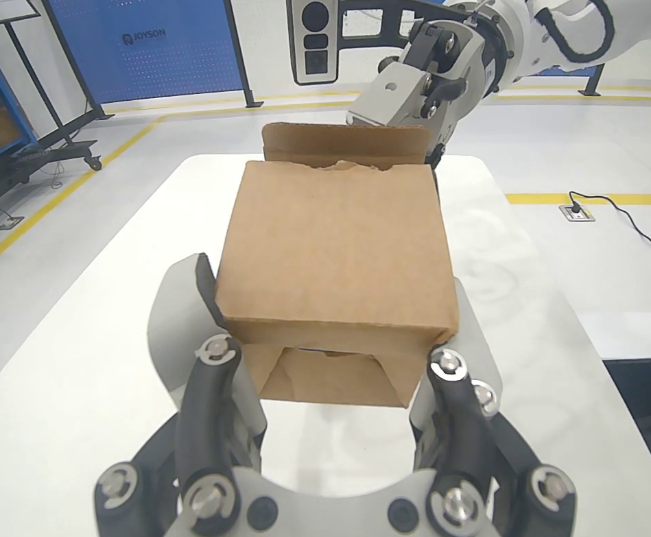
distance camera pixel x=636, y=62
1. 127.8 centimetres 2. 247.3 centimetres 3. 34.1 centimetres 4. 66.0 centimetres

2. 247.3 centimetres

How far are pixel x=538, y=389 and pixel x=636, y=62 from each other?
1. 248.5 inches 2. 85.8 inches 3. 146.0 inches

3. 146.0 inches

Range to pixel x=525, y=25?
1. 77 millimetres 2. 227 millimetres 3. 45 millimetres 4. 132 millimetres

2. 227 millimetres

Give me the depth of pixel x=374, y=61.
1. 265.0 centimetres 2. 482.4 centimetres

1. 265.0 centimetres

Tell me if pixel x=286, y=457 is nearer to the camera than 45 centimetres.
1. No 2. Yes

2. Yes

